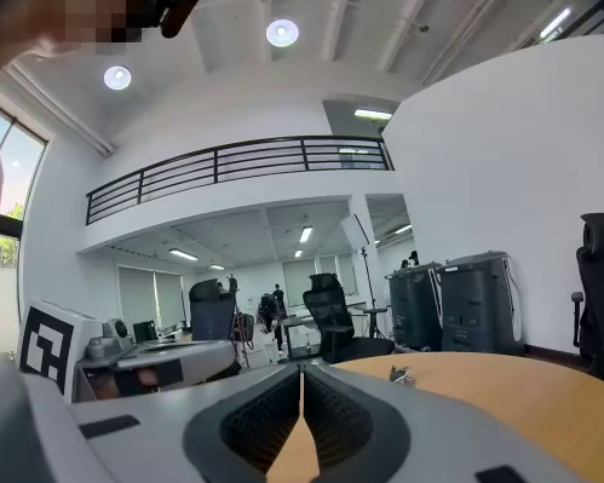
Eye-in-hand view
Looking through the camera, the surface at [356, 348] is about 1.44 m away.
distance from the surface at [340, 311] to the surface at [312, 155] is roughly 2.85 m
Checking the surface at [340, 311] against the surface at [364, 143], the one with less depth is the surface at [340, 311].
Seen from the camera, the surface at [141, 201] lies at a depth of 2.79 m.
